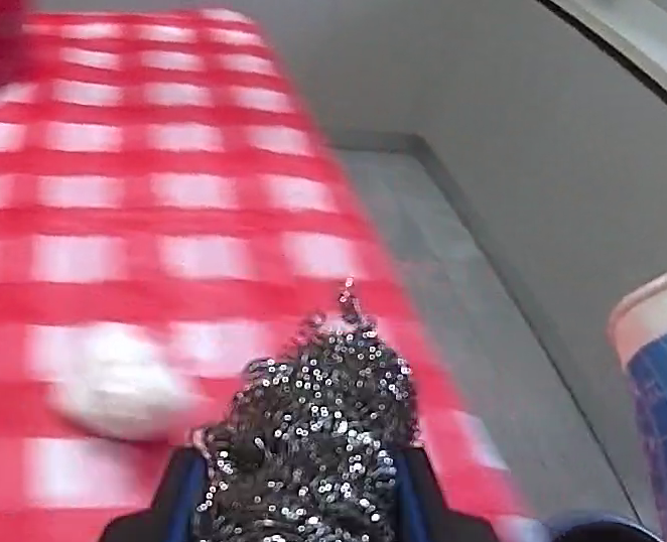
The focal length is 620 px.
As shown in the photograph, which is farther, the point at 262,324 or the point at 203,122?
the point at 203,122

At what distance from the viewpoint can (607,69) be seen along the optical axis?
1321 mm

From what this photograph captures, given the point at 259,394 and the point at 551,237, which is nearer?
the point at 259,394

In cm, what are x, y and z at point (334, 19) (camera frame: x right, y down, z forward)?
(0.9, -73.8, 170.3)

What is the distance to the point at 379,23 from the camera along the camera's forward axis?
1.76m

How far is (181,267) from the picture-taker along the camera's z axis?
0.29 metres

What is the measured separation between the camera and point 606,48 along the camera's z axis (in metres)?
1.32

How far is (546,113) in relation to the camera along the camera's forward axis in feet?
5.03

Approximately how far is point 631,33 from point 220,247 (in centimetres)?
144.5

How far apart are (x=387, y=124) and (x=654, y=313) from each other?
77.47 inches

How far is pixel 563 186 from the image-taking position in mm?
1510

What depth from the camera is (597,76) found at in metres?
1.35

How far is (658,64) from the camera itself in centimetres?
118.0

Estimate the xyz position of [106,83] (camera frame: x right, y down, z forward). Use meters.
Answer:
(-0.157, -0.134, 0.397)

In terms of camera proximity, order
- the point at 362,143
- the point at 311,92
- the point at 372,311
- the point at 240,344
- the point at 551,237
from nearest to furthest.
1. the point at 240,344
2. the point at 372,311
3. the point at 551,237
4. the point at 311,92
5. the point at 362,143

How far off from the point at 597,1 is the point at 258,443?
1826mm

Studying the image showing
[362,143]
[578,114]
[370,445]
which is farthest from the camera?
[362,143]

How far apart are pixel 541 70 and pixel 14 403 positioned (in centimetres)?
160.3

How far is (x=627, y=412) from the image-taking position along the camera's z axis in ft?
4.39

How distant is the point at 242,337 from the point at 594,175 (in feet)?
4.43

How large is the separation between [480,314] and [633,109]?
701 mm

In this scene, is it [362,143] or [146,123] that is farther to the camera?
[362,143]

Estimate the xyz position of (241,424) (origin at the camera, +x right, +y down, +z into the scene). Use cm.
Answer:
(-1.9, 3.2, 12.5)
